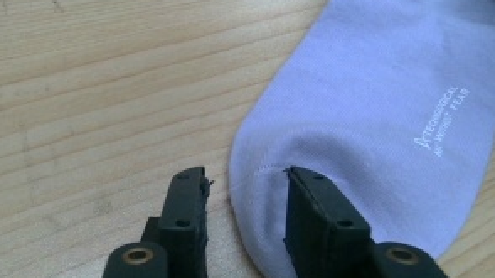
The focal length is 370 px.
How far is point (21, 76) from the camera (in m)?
0.140
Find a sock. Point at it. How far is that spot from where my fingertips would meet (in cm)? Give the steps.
Where the fingertips would meet: at (240, 201), depth ≈ 11.4 cm
Sock: at (383, 103), depth ≈ 13.0 cm
Ahead = object depth − fingertip depth = 13.0 − 11.4 = 1.6 cm
Right of the fingertips ≈ 5.2 cm
Down from the fingertips ≈ -3.4 cm
Straight-line distance = √(ahead² + right² + down²) = √(1.6² + 5.2² + (-3.4)²) = 6.4 cm
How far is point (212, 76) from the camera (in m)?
0.146
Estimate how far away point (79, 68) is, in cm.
14.3
